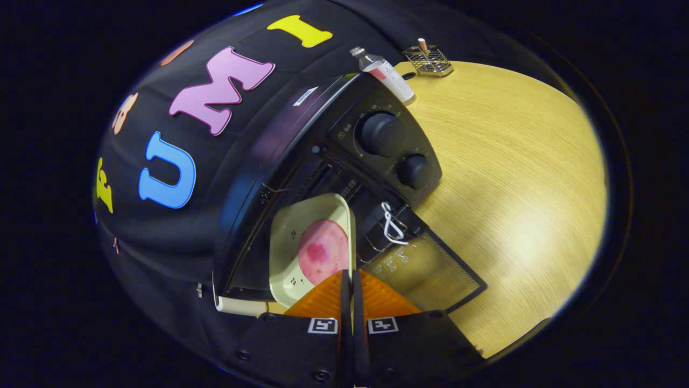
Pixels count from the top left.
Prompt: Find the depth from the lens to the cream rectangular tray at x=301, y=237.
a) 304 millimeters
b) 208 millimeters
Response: b

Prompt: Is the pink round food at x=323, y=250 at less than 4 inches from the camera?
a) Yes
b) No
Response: b

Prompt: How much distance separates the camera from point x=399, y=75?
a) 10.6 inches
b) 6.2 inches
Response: a

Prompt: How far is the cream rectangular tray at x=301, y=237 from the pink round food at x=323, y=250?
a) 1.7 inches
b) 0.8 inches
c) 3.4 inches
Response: a

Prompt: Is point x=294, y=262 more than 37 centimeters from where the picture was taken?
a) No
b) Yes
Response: a

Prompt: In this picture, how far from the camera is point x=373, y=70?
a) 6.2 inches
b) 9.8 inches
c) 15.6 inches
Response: b

